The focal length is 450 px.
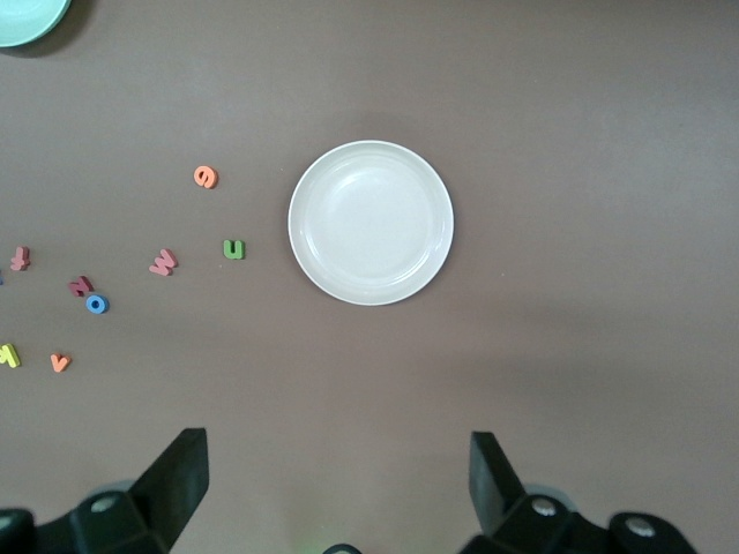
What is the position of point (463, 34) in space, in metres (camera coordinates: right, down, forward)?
(0.105, -0.283, 0.513)

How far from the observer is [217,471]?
645 millimetres

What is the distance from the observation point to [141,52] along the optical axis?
53.2 cm

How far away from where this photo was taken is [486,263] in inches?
22.30

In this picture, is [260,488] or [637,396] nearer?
[637,396]

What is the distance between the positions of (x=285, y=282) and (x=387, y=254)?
137mm

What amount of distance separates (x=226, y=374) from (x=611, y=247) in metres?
0.530

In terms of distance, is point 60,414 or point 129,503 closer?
point 129,503

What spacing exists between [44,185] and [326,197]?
0.367 m

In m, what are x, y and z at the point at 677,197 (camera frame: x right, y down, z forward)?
(0.372, -0.099, 0.540)

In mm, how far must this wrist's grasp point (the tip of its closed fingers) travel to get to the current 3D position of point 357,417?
472

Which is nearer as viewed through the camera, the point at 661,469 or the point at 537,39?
the point at 537,39

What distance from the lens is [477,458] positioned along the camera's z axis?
0.452 feet

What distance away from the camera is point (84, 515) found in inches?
3.99

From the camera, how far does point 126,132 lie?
55.2cm

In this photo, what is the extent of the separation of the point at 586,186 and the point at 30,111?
2.273 feet

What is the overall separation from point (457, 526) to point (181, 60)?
2.379ft

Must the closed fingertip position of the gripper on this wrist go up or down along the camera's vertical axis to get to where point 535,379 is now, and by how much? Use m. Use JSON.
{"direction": "down", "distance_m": 0.074}

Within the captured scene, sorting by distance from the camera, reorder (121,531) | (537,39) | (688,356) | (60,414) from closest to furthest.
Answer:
(121,531) < (537,39) < (688,356) < (60,414)

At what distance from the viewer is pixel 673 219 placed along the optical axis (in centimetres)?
54.5

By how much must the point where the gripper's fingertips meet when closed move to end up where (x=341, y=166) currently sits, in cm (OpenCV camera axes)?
(-2.7, -19.4, 37.3)

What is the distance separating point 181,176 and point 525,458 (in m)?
0.594

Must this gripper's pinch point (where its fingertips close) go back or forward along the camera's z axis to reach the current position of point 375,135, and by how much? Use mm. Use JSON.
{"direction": "forward", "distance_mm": 376}

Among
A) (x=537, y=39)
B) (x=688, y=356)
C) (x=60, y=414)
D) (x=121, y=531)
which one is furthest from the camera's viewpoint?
(x=60, y=414)

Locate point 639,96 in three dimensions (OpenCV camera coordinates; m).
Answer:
(0.312, -0.214, 0.519)

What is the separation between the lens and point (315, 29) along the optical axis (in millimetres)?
518

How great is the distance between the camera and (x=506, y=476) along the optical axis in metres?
0.118
